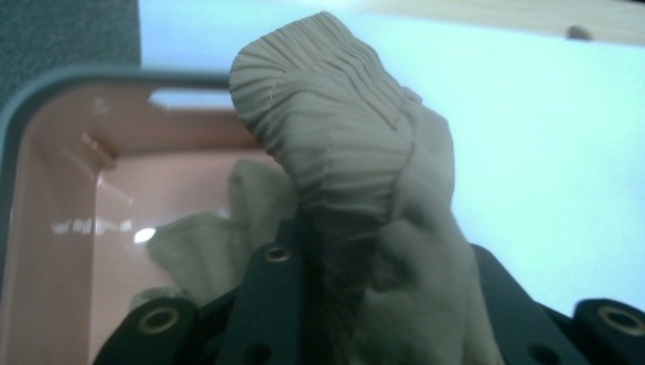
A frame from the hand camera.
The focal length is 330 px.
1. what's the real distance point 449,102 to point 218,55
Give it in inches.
8.8 inches.
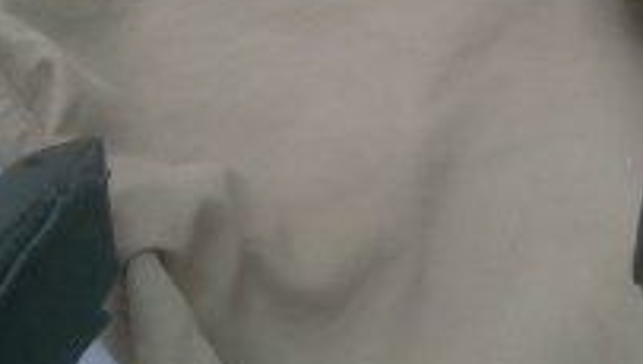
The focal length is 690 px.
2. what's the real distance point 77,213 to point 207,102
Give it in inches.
3.1 inches.
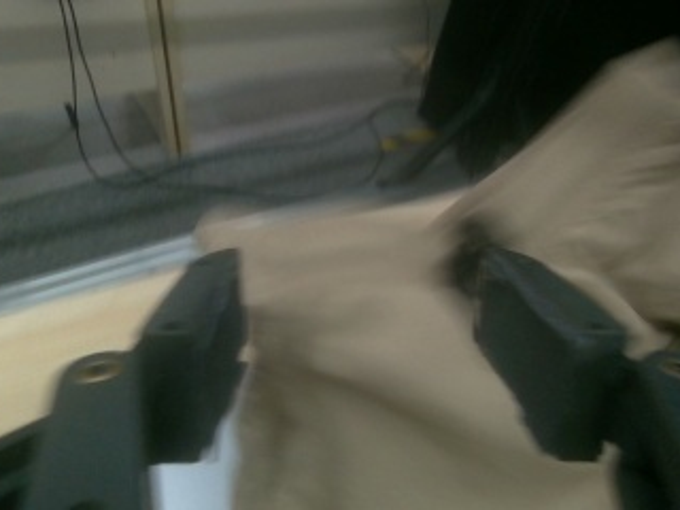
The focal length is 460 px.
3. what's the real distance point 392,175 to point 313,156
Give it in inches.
10.2 inches.
